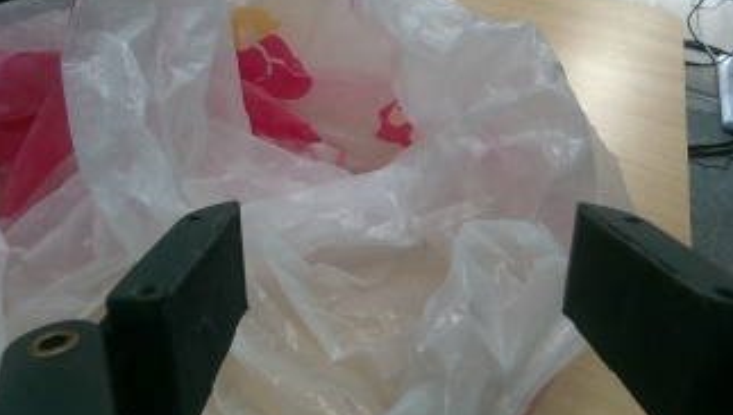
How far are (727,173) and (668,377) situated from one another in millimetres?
1559

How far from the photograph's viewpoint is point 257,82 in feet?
0.953

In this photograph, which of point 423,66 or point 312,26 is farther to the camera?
point 312,26

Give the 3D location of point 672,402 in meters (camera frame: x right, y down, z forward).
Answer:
(0.046, 0.029, 0.073)

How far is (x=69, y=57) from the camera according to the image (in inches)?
5.50

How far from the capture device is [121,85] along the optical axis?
0.141 metres

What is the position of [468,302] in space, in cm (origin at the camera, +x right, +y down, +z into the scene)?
(2.6, 2.5, 12.8)

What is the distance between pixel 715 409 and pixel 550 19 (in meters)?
0.444

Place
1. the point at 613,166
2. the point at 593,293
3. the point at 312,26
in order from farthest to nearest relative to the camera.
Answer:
the point at 312,26
the point at 613,166
the point at 593,293

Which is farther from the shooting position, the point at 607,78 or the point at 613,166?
the point at 607,78

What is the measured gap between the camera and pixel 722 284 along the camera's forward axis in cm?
6.9

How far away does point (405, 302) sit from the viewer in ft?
0.634

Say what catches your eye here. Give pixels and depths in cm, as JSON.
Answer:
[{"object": "bag", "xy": [382, 216], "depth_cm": 19.6}]

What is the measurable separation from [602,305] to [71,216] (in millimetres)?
174

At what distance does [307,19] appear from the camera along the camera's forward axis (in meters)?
0.260

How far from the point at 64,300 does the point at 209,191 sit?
0.201ft

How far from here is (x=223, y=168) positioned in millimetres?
204

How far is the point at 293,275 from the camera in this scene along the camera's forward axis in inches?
7.23
